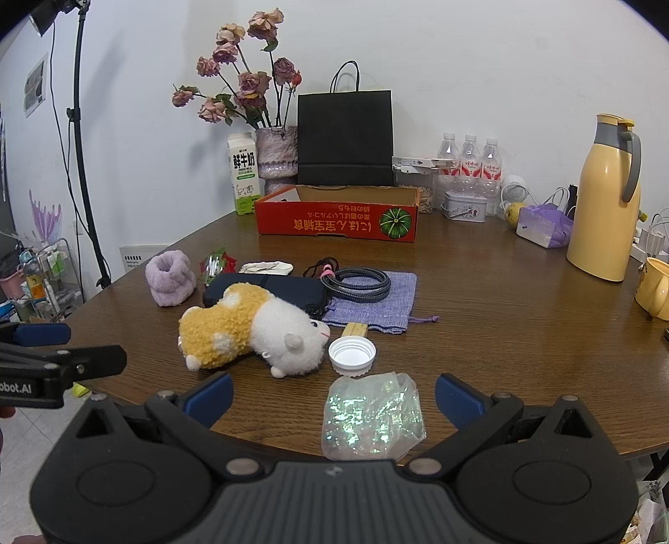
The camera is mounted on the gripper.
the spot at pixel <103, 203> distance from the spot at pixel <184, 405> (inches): 61.4
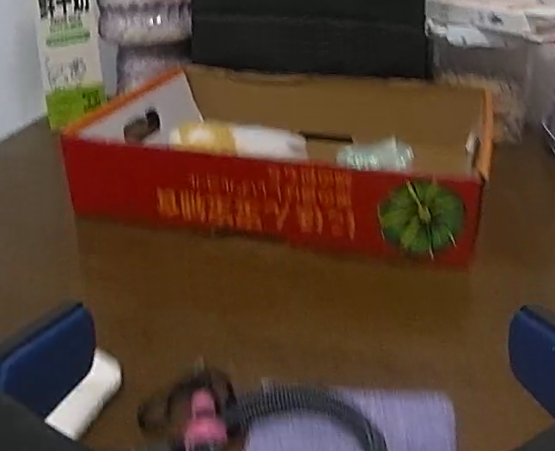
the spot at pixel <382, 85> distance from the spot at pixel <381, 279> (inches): 10.2
